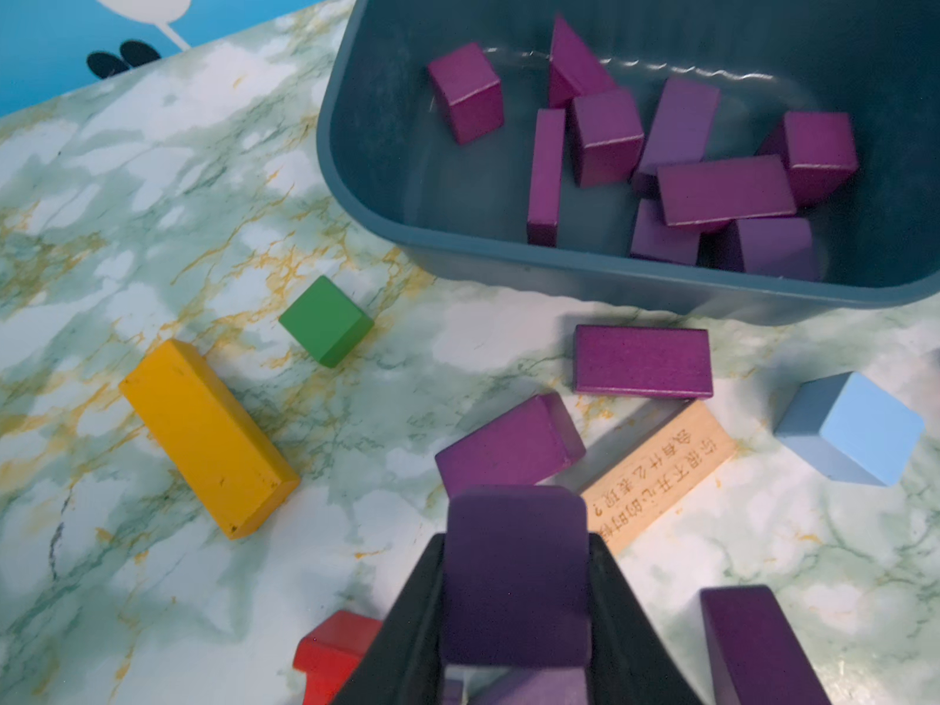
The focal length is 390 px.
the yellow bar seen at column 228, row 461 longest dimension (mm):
92
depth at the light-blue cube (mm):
150
